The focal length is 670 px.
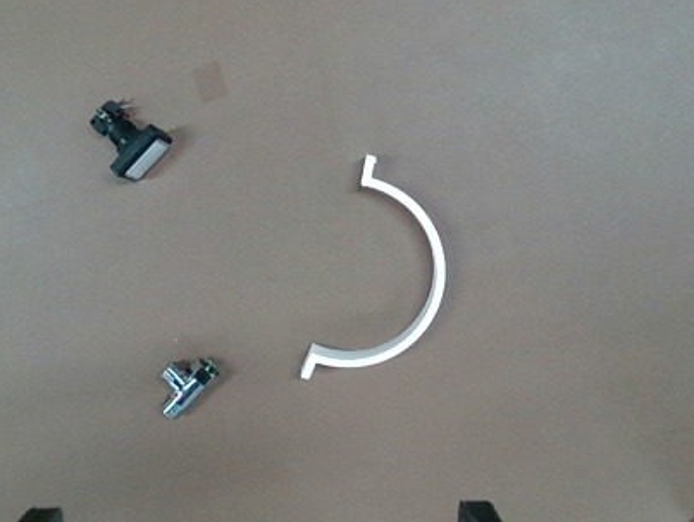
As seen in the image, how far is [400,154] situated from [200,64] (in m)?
0.184

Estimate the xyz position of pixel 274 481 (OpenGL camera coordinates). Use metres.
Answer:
(-0.065, -0.196, -0.589)

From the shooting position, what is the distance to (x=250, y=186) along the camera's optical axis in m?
0.565

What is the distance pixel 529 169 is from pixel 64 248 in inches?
15.89

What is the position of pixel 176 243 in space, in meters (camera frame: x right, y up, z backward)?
(-0.148, 0.015, -0.570)

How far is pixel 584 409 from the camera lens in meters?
0.580

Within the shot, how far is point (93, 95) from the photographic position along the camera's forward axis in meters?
0.559

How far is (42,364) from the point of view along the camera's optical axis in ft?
1.905

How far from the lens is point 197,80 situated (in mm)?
557

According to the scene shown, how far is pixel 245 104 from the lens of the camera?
55.9cm

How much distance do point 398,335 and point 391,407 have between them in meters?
0.064

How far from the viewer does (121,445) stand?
1.925 ft

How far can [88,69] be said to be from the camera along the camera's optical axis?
557 millimetres

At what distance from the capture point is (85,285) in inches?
22.60

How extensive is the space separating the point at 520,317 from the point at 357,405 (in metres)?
0.159

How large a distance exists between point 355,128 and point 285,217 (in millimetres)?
95

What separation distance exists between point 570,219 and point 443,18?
196 millimetres

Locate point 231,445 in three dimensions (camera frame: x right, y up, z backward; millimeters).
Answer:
(-103, -164, -586)
